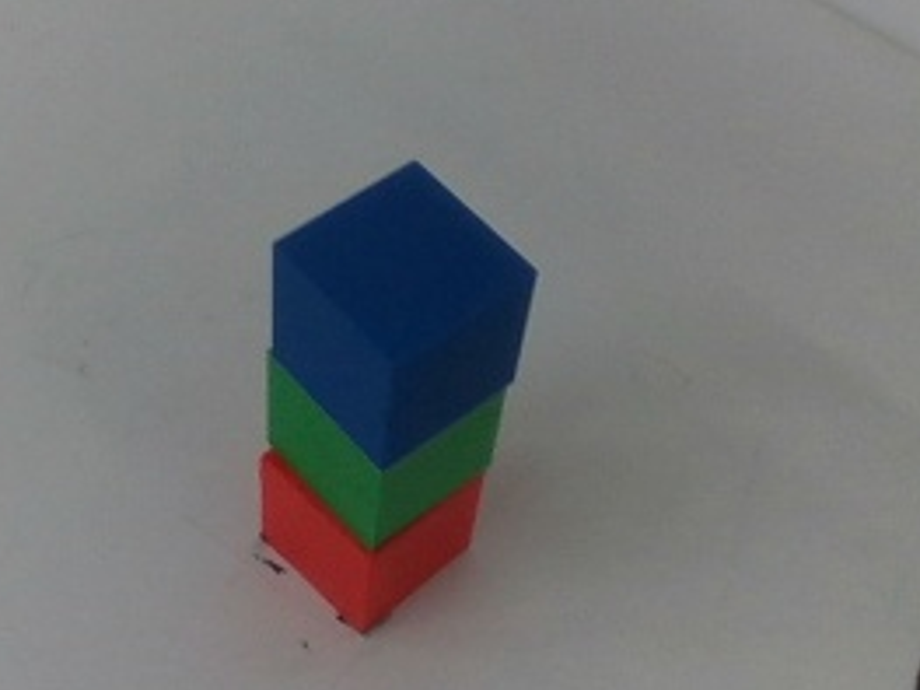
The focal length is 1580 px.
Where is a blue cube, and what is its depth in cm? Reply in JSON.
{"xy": [400, 285], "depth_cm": 39.8}
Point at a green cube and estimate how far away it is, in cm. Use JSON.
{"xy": [379, 499], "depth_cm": 44.0}
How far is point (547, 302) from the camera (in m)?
0.586
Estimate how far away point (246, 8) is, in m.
0.665
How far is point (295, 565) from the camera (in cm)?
51.5
